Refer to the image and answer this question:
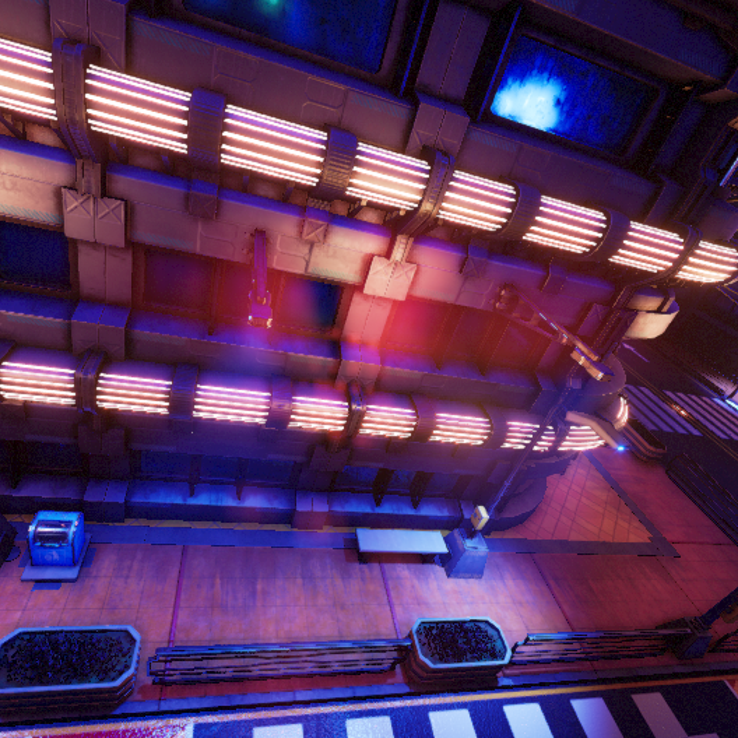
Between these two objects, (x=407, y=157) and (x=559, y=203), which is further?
(x=559, y=203)

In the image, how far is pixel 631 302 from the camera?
33.6 feet

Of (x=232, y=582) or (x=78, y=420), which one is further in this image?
(x=232, y=582)

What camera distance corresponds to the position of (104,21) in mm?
5670

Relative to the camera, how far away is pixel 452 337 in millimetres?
9844

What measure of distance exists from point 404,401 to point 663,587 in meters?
11.2

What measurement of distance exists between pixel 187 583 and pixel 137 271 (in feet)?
22.6

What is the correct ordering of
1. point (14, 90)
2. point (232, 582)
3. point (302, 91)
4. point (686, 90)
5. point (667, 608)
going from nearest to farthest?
point (14, 90)
point (302, 91)
point (686, 90)
point (232, 582)
point (667, 608)

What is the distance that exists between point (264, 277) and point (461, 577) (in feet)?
33.5

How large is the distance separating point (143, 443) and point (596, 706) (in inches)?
475

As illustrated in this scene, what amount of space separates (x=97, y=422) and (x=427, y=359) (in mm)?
7110

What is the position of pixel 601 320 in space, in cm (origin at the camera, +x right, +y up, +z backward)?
(505, 104, -1007)

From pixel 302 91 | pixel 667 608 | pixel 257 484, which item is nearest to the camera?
pixel 302 91

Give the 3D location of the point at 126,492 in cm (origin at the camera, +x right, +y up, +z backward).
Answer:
(-583, -297, -1036)

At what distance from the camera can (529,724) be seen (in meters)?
9.76

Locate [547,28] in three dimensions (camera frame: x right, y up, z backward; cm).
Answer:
(279, 536, -734)

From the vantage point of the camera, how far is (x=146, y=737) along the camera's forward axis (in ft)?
24.7

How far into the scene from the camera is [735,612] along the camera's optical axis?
1146cm

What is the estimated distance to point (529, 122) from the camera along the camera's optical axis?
8.29m

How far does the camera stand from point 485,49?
737 cm

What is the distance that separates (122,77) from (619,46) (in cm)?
748

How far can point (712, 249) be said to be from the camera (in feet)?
29.5

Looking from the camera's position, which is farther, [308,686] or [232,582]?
[232,582]
